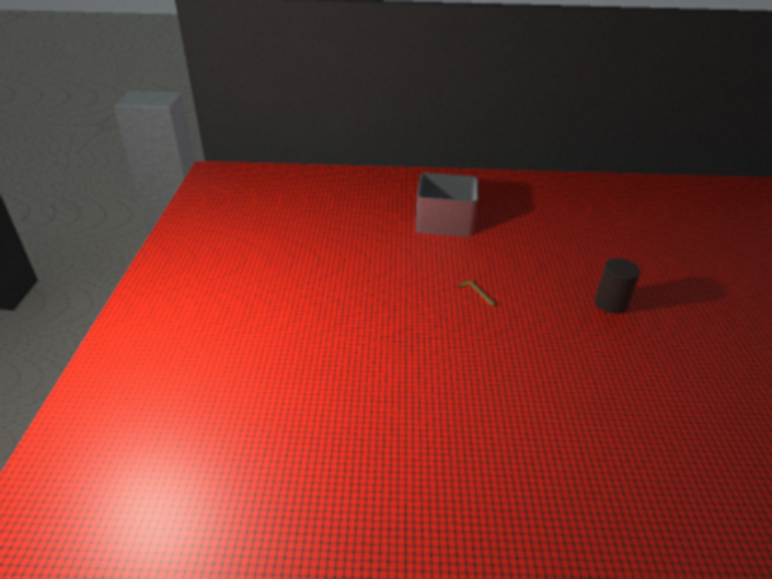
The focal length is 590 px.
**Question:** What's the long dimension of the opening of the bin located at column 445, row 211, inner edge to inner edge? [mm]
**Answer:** Roughly 97mm

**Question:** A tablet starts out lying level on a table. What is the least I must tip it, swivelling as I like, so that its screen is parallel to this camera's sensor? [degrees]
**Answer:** Roughly 52°

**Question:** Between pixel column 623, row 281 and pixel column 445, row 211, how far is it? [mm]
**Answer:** Roughly 314mm

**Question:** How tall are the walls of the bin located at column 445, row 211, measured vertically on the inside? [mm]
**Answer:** Roughly 66mm

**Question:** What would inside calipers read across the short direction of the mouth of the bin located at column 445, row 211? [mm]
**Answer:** Roughly 86mm

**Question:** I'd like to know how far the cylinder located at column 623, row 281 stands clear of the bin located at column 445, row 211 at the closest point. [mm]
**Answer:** Roughly 238mm

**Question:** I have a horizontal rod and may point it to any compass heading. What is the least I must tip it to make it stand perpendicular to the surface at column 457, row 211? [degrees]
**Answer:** Roughly 0°

